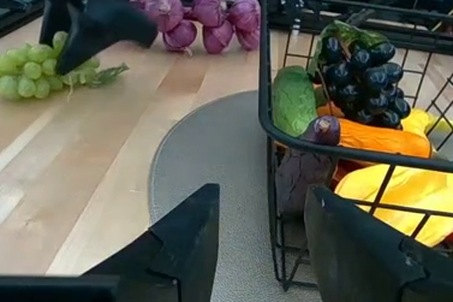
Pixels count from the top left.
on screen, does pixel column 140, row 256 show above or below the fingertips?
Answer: below
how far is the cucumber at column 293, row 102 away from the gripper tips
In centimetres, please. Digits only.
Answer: 22.4
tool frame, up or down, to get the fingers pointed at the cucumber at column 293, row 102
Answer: down
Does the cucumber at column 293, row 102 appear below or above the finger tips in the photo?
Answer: above
